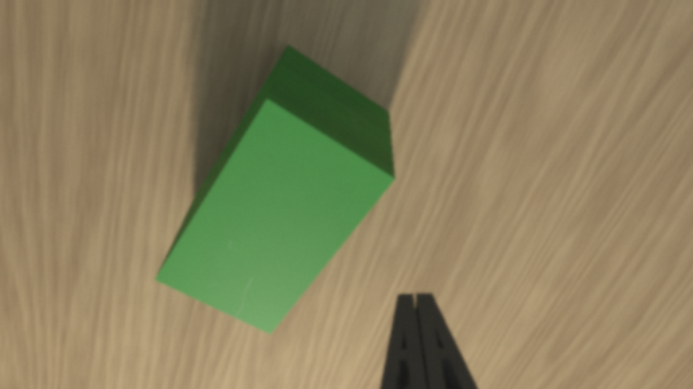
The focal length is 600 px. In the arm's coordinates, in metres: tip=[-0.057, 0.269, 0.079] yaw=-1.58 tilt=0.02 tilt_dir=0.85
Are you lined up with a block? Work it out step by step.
Block: pixel (281, 194)
Where the gripper would land: (400, 175)
Offset right in the image ≈ -0.034 m
Offset up in the image ≈ 0.020 m (as if seen from straight overhead; perspective puts the point's pixel below the landing spot)
Image right, in the arm's axes = (cos(yaw), sin(yaw)) = (cos(-1.58), sin(-1.58)) = (-0.009, -1.000)
Image up, in the arm's axes = (-sin(yaw), cos(yaw)) = (1.000, -0.009)
Move = offset right · image right + offset up · image up = -0.034 · (-0.009, -1.000) + 0.020 · (1.000, -0.009) = (0.020, 0.034) m
Target = tip + move = (-0.057, 0.269) + (0.020, 0.034) = (-0.037, 0.303) m
Length of the move = √(0.020² + 0.034²) = 0.039 m
Lined up (within 0.02 m)? 0.039 ≥ 0.02, so no
